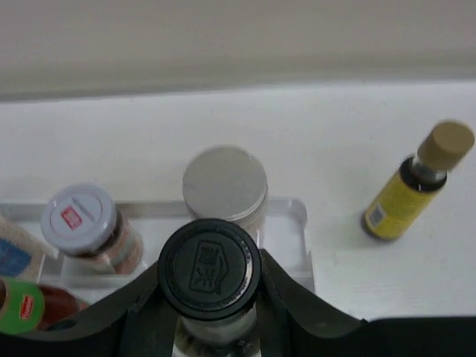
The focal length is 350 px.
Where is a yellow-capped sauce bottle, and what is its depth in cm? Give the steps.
Location: (421, 177)
Edges: (400, 164), (435, 194)
Apparent size = √((435 - 400)² + (194 - 164)²) = 46 px
Actual size ≈ 3.6 cm
Distance from the camera = focal length · actual size / apparent size = 350 · 3.6 / 46 = 27.4 cm
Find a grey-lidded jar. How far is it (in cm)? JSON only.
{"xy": [81, 223], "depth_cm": 28.4}
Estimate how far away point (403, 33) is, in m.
0.424
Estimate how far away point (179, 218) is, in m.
0.387
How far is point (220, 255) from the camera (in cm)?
11.2
